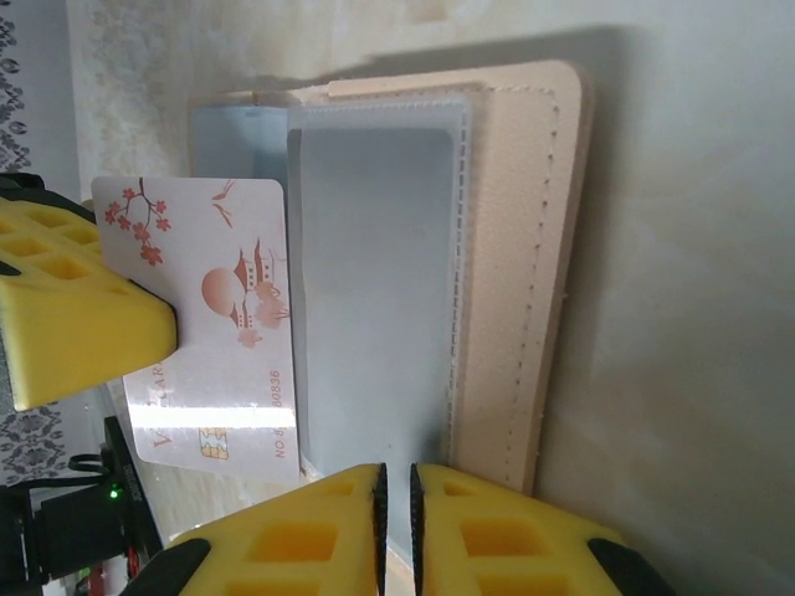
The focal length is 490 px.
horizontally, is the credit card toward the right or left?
Left

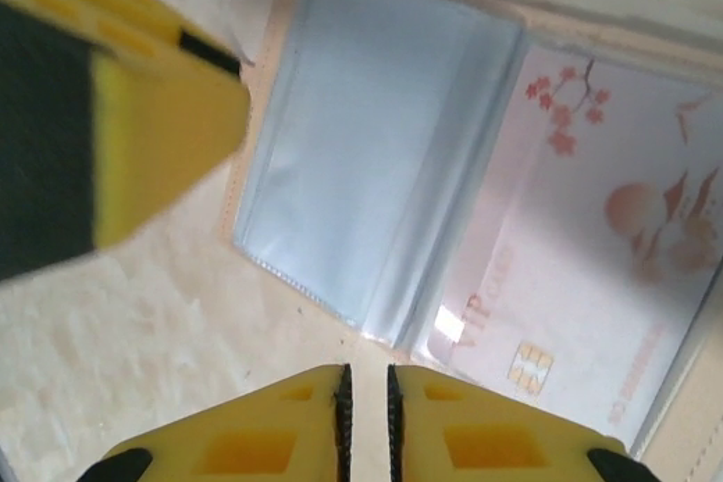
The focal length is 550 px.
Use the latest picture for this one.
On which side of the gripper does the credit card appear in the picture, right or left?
Right

